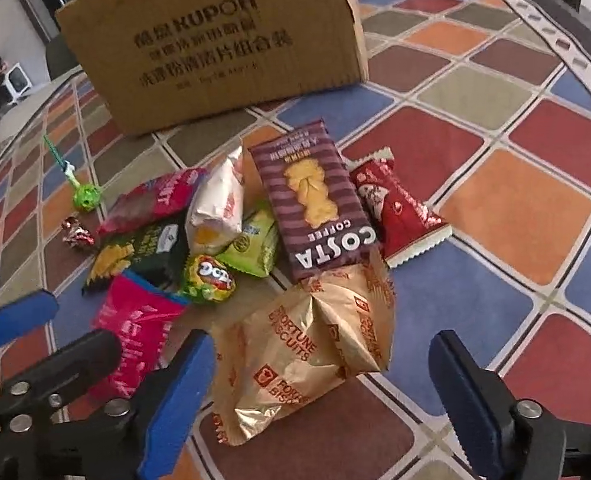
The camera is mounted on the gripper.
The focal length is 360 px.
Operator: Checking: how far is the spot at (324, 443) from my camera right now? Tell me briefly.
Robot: Along the camera's viewing axis, the spot at (324, 443) is 120 millimeters out.
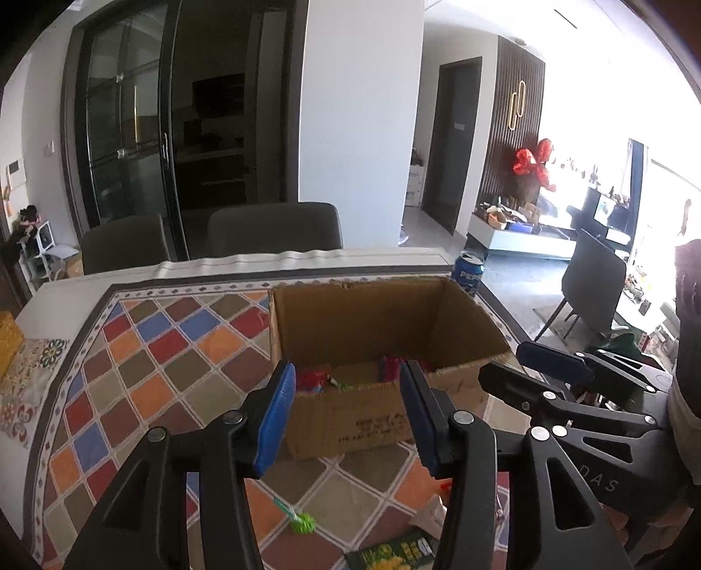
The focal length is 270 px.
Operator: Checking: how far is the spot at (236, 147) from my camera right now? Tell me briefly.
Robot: Along the camera's viewing axis, the spot at (236, 147) is 2619 millimeters out.
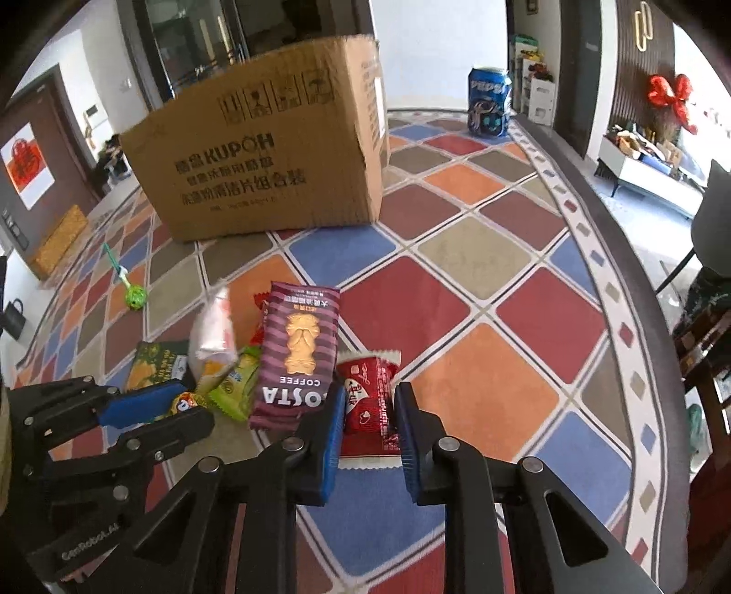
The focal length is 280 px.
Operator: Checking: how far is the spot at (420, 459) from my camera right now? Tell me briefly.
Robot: Along the camera's viewing axis, the spot at (420, 459) is 73 millimeters out.
